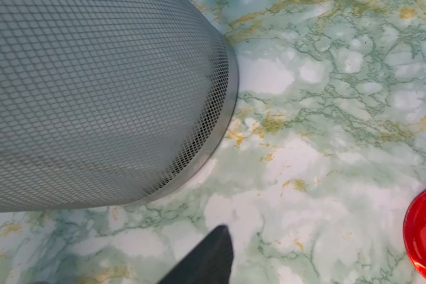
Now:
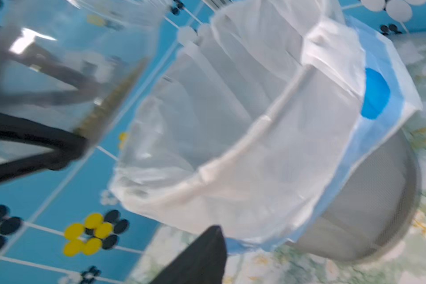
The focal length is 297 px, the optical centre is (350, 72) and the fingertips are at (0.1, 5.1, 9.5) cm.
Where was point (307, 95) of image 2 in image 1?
out of view
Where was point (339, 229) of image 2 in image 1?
[75, 170]
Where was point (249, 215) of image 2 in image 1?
out of view
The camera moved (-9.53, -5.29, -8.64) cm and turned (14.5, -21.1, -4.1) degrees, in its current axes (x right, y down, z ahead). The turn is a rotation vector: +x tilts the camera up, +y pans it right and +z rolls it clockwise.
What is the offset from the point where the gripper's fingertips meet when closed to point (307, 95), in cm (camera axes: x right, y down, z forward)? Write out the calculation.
In image 1: out of view, so can't triangulate
Depth by eye ≈ 20.3 cm
Right of the camera ≈ -3.0 cm
Down from the camera ≈ 1.4 cm
Offset = (right, down, depth) − fingertips = (-3.0, 1.4, 20.3) − (0.1, 5.1, 9.5) = (-3.1, -3.7, 10.8) cm
Between the fingers? no
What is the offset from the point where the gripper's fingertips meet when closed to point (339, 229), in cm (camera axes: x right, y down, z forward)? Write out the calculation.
In image 1: (75, 170)
Lens distortion: small
Without the rotation = (75, 170) rotated by (-14.5, 21.1, 4.1) degrees = (209, 214)
Parallax in x = 209 − 339 = -130 px
Pixels from centre = 209 − 350 = -141 px
Depth = (focal length × move right − pixels from centre × move ahead) ÷ parallax = (297 × (-9.53) − (-141) × (-8.64)) ÷ (-130) = (-2830.41 − 1218.24) ÷ (-130) = -4048.65 ÷ (-130) = 31.1 cm
Right of the camera ≈ -1.2 cm
Down from the camera ≈ 15.4 cm
Offset = (right, down, depth) − fingertips = (-1.2, 15.4, 31.1) − (0.1, 5.1, 9.5) = (-1.3, 10.3, 21.6) cm
Between the fingers? no
